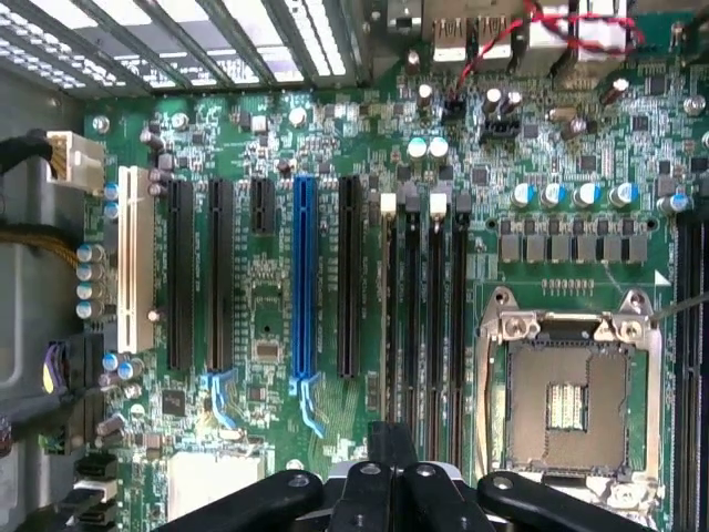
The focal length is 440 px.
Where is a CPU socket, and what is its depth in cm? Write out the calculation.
Location: (571, 399)
Endpoints: (476, 403), (661, 405)
Span in pixels = √((661 − 476)² + (405 − 403)²) = 185 px
Physical span ≈ 7.8 cm
Depth = focal length × physical span / span in pixels = 440 × 7.8 / 185 = 18.6 cm
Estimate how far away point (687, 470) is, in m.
0.183
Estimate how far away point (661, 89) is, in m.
0.183
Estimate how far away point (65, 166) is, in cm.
19.2
